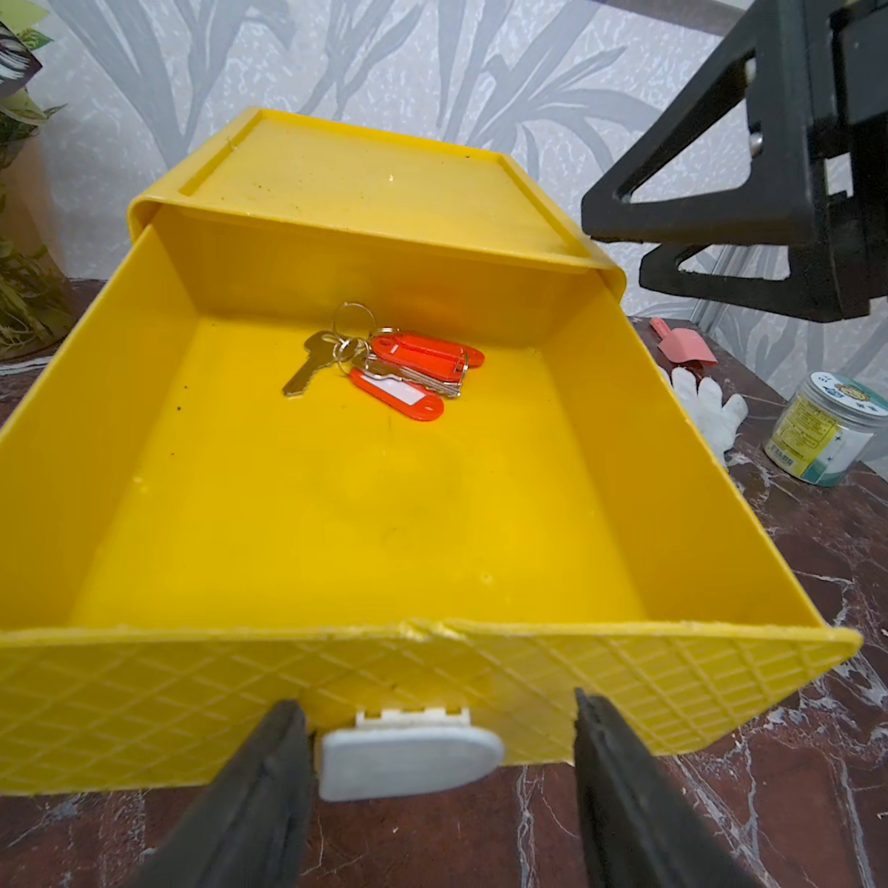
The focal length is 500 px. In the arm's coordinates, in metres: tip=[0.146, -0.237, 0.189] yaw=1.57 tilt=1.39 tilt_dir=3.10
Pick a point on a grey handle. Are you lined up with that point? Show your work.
Grey handle: pixel (409, 758)
Going straight down, the gripper lands at: (433, 739)
Error right in the image ~ -0.004 m
Error up in the image ~ -0.001 m
Image right, in the arm's axes = (cos(yaw), sin(yaw)) = (cos(1.57), sin(1.57)) = (0.001, 1.000)
Image up, in the arm's axes = (-sin(yaw), cos(yaw)) = (-1.000, 0.001)
Move = error right * image right + error up * image up = -0.004 * (0.001, 1.000) + (-0.001) * (-1.000, 0.001) = (0.001, -0.004) m
New position = tip + move = (0.146, -0.237) + (0.001, -0.004) = (0.147, -0.241) m
Distance to move = sqrt(0.001**2 + (-0.004)**2) = 0.004 m
Lined up (within 0.02 m)? 0.004 < 0.02, so yes
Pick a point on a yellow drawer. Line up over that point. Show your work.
Yellow drawer: pixel (271, 691)
Going straight down, the gripper lands at: (433, 739)
Error right in the image ~ -0.033 m
Error up in the image ~ 0.003 m
Image right, in the arm's axes = (cos(yaw), sin(yaw)) = (cos(1.57), sin(1.57)) = (0.001, 1.000)
Image up, in the arm's axes = (-sin(yaw), cos(yaw)) = (-1.000, 0.001)
Move = error right * image right + error up * image up = -0.033 * (0.001, 1.000) + 0.003 * (-1.000, 0.001) = (-0.003, -0.033) m
New position = tip + move = (0.146, -0.237) + (-0.003, -0.033) = (0.143, -0.270) m
Distance to move = sqrt((-0.003)**2 + (-0.033)**2) = 0.033 m
Lined up already (within 0.02 m)? 0.033 >= 0.02, so no
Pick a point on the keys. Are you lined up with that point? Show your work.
Keys: pixel (394, 364)
Going straight down, the gripper lands at: (433, 739)
Error right in the image ~ -0.017 m
Error up in the image ~ 0.163 m
Image right, in the arm's axes = (cos(yaw), sin(yaw)) = (cos(1.57), sin(1.57)) = (0.001, 1.000)
Image up, in the arm's axes = (-sin(yaw), cos(yaw)) = (-1.000, 0.001)
Move = error right * image right + error up * image up = -0.017 * (0.001, 1.000) + 0.163 * (-1.000, 0.001) = (-0.163, -0.017) m
New position = tip + move = (0.146, -0.237) + (-0.163, -0.017) = (-0.017, -0.254) m
Distance to move = sqrt((-0.163)**2 + (-0.017)**2) = 0.164 m
Lined up (within 0.02 m)? 0.164 >= 0.02, so no
